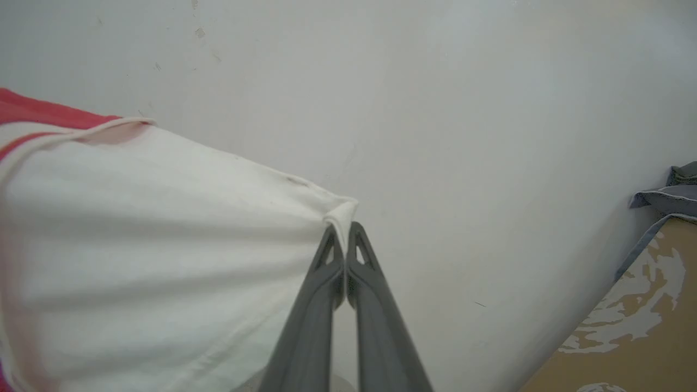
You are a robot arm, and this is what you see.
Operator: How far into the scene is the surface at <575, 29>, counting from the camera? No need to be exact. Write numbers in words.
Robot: Fifty centimetres
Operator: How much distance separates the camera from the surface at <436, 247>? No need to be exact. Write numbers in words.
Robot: Fifty-nine centimetres
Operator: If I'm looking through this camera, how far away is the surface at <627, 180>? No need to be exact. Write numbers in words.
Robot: Fifty-six centimetres
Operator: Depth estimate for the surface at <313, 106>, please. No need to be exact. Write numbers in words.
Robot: Fifty-two centimetres
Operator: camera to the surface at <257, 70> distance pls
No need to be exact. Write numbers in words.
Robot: Fifty centimetres
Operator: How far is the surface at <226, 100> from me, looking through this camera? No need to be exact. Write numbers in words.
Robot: Fifty-one centimetres
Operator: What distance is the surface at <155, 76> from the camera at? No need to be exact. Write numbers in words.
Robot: Forty-nine centimetres
